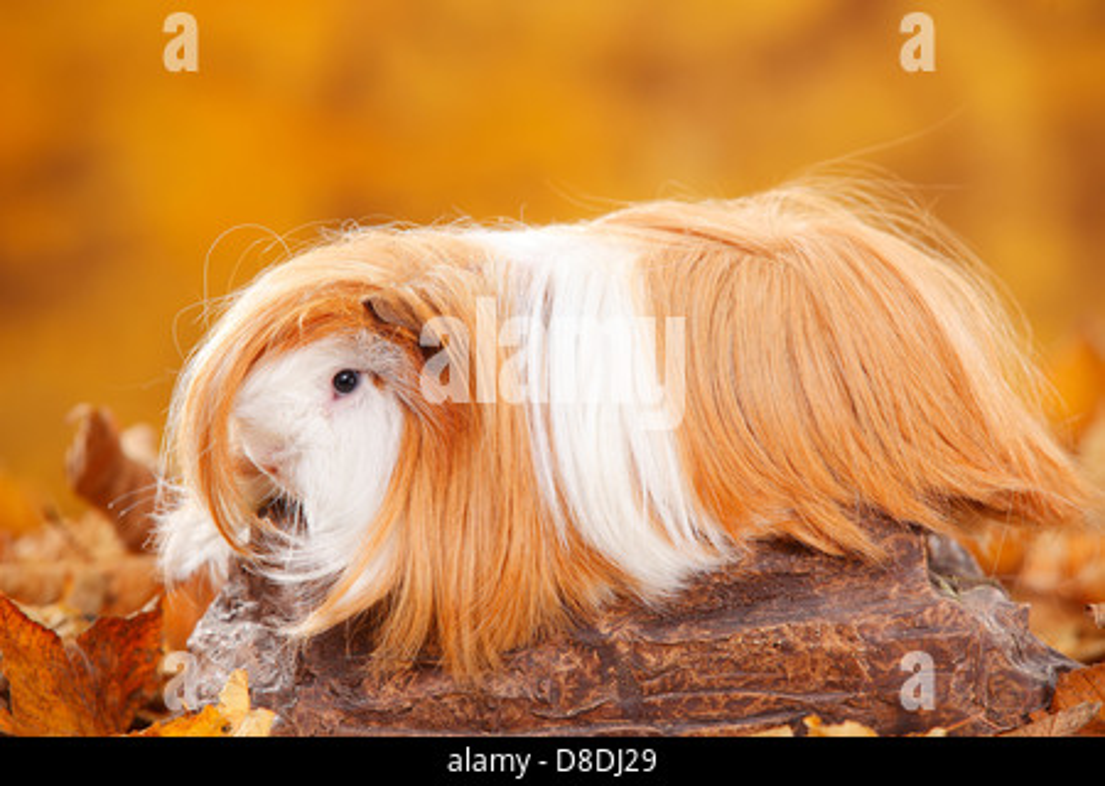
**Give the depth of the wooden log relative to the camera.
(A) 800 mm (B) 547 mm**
(B) 547 mm

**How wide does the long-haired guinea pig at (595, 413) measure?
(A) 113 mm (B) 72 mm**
(A) 113 mm

